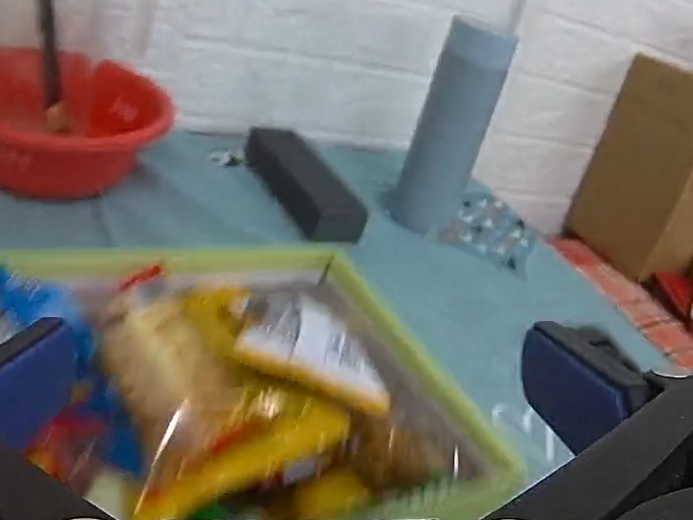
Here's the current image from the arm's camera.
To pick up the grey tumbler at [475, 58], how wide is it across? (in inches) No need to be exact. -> approximately 2 inches
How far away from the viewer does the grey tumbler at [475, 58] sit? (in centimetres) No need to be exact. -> approximately 59 centimetres
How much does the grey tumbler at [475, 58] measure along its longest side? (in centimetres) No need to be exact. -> approximately 19 centimetres
